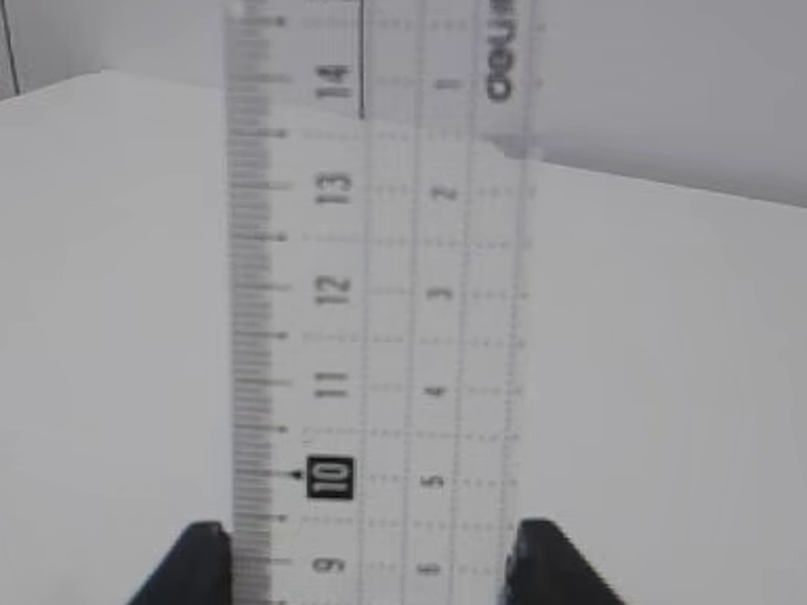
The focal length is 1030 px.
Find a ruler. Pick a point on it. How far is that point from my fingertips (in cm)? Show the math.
Where the fingertips would meet: pixel (363, 551), depth ≈ 12.1 cm
Ruler: pixel (381, 30), depth ≈ 10.1 cm
Forward = object depth - fingertip depth = 10.1 - 12.1 = -2.0 cm
Right of the fingertips ≈ 0.2 cm
Down from the fingertips ≈ -5.5 cm
Straight-line distance = √(forward² + right² + down²) = √((-2.0)² + 0.2² + (-5.5)²) = 5.9 cm
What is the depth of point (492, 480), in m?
0.11
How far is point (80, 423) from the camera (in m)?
0.48
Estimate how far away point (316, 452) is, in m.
0.11
